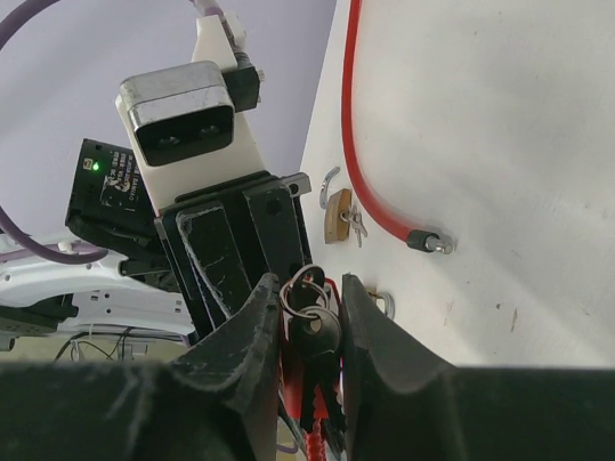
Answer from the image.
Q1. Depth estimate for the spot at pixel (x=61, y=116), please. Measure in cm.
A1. About 78.7 cm.

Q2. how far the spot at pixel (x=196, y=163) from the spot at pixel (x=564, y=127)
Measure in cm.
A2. About 20.3 cm.

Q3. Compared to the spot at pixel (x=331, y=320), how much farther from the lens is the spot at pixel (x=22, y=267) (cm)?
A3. About 29.0 cm.

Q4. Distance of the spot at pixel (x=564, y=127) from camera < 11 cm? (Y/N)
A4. N.

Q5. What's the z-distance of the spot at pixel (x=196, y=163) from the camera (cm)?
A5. About 21.4 cm.

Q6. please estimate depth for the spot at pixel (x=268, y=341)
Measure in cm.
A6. About 9.0 cm.

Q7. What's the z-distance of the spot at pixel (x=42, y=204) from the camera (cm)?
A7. About 84.2 cm.

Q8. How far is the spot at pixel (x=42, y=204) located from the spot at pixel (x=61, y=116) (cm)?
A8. About 17.4 cm.

